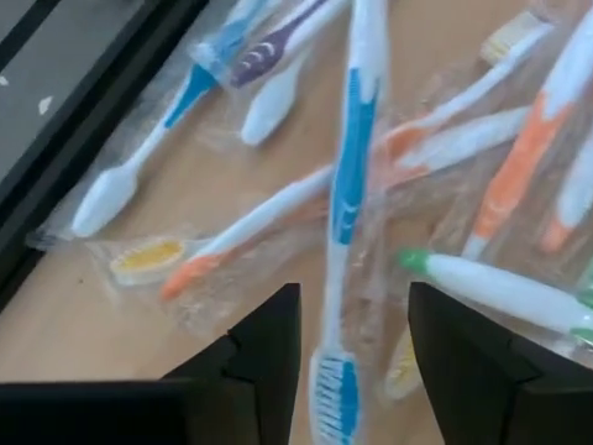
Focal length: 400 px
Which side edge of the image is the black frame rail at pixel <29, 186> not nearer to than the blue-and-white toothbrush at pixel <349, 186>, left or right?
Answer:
Right
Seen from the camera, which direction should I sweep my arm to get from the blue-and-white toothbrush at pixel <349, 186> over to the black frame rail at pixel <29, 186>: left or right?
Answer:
Left
